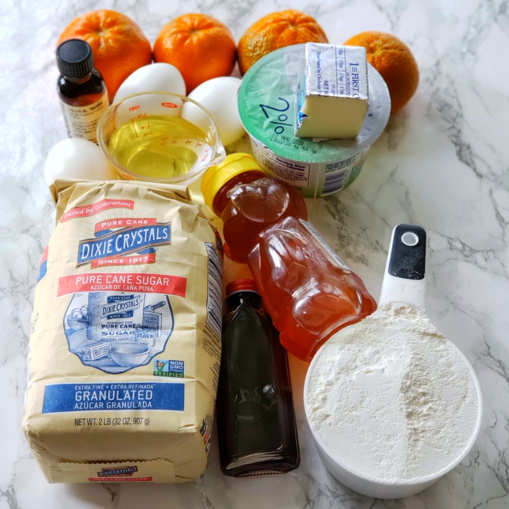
In reality, the yogurt container is 0.091 meters wide.
The range from the camera to the yogurt container is 0.531 meters.
For the white measuring cup at pixel [391, 291], the width is 0.089 meters.
Edge to edge, the dixie crystals sugar bag at pixel [124, 335] spans 0.098 meters.
Measured from the camera, the closer of the dixie crystals sugar bag at pixel [124, 335] and the glass measuring cup at pixel [159, 138] is the dixie crystals sugar bag.
